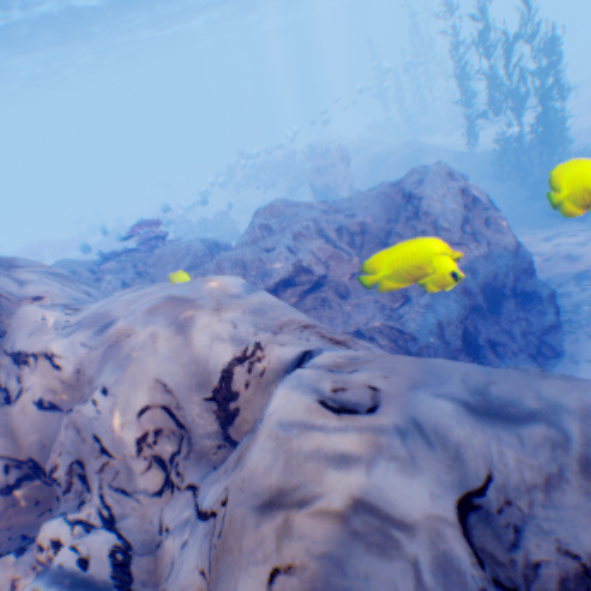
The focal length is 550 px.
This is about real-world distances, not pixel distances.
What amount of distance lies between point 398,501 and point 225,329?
6.13 feet

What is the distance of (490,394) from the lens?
284cm

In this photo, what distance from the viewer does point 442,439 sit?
266cm

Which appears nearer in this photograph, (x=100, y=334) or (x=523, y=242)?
(x=100, y=334)

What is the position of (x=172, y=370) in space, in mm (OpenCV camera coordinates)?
(-884, 539, 3781)

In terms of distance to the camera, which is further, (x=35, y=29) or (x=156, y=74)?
(x=156, y=74)

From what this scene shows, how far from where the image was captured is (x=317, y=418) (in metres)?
2.68

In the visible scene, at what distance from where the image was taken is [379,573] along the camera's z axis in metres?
2.23

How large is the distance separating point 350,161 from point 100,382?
24749 mm

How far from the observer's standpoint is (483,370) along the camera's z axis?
118 inches

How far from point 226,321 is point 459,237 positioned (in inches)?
242

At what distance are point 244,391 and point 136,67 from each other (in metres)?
66.9

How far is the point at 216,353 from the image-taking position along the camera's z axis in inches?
149

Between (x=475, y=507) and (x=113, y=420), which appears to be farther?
(x=113, y=420)

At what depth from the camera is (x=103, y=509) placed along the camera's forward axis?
145 inches

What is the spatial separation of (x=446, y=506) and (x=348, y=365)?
976 millimetres

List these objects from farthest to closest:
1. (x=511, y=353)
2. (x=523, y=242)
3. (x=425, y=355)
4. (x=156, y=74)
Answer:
(x=156, y=74)
(x=523, y=242)
(x=511, y=353)
(x=425, y=355)

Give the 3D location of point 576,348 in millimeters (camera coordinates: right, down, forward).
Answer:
(4271, 848, 8822)

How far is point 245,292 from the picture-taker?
174 inches

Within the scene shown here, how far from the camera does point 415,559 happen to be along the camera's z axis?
225 centimetres

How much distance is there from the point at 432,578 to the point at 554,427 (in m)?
1.05

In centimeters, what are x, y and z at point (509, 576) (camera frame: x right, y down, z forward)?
(95, 127, 249)

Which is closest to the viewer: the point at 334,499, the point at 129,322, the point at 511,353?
the point at 334,499
